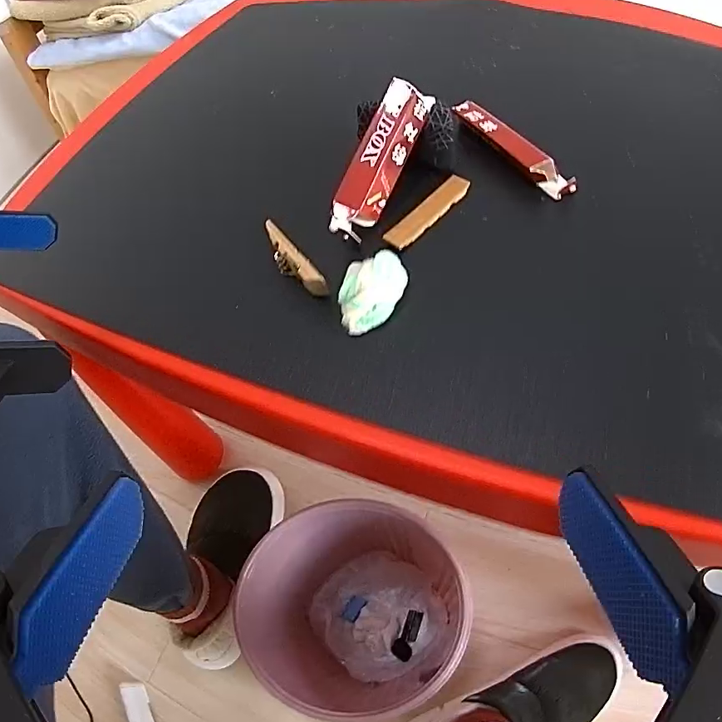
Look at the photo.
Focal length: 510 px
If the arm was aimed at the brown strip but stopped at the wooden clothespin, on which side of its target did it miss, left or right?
Left

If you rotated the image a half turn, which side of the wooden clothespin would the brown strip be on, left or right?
Left

